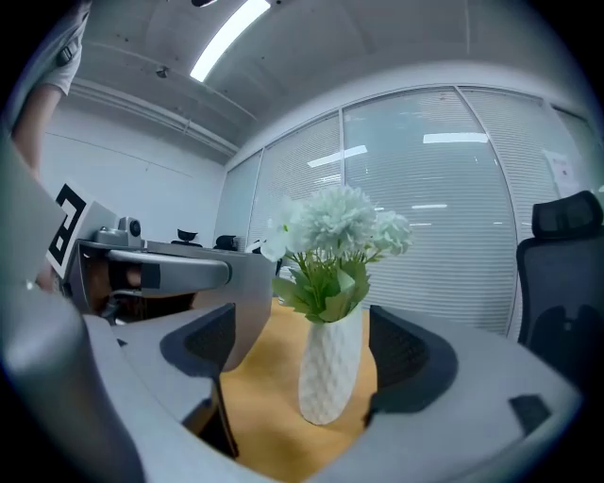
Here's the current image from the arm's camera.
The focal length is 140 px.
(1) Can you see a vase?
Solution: Yes
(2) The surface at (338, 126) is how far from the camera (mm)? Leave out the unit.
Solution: 1050
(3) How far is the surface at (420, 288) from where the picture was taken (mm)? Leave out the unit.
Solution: 594
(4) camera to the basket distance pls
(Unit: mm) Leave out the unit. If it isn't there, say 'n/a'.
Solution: n/a
